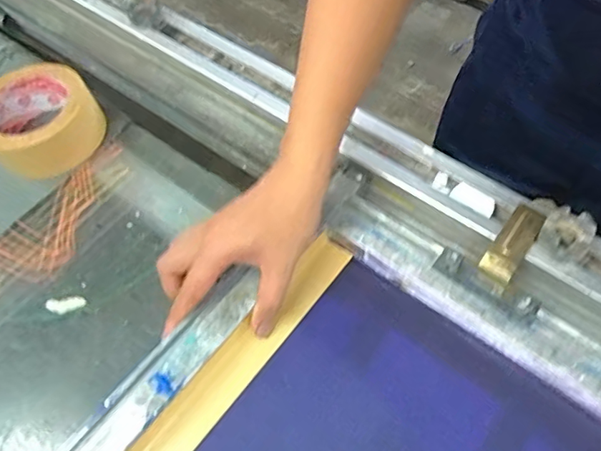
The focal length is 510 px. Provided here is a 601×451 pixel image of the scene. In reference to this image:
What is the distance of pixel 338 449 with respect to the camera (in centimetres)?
37.0

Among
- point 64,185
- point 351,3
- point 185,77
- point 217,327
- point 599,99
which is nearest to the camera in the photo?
point 351,3

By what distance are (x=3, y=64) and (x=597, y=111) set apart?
652 millimetres

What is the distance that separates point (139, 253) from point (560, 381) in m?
0.361

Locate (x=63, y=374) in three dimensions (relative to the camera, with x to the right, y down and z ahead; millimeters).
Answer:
(-184, 116, 431)

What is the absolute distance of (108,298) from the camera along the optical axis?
1.502 ft

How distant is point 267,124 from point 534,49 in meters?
0.265

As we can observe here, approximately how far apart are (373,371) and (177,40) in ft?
1.398

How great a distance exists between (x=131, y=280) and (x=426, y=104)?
1.400m

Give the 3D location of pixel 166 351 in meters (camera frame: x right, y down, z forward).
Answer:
(-0.098, 0.093, 0.398)

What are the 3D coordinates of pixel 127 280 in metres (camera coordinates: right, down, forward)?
(-0.147, 0.047, 0.465)

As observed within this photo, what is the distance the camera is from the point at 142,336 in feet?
1.439

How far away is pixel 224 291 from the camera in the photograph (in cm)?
41.5

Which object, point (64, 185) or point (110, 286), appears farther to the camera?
point (64, 185)

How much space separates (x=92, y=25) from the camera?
665 millimetres

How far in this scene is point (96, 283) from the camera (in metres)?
0.464

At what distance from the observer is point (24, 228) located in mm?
504

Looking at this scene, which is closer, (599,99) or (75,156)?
(599,99)

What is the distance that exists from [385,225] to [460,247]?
7.2cm

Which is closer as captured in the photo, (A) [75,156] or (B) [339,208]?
(B) [339,208]

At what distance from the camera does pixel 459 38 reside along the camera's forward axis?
5.437 ft

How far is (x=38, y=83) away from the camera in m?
0.547

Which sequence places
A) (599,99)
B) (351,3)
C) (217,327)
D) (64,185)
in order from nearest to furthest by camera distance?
1. (351,3)
2. (217,327)
3. (599,99)
4. (64,185)
